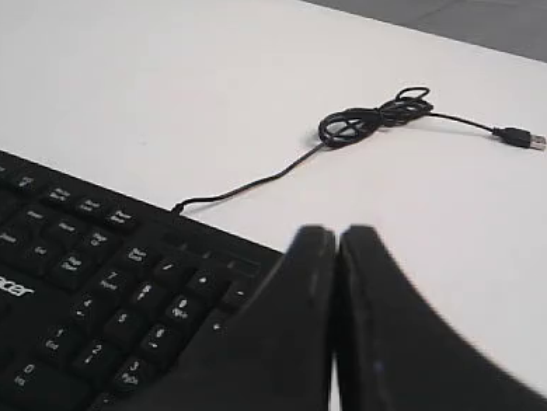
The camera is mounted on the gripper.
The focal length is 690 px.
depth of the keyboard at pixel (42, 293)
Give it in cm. 31.7
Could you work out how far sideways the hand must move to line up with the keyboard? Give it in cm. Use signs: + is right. -12.9
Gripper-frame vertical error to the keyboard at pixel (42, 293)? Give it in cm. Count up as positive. -11.3
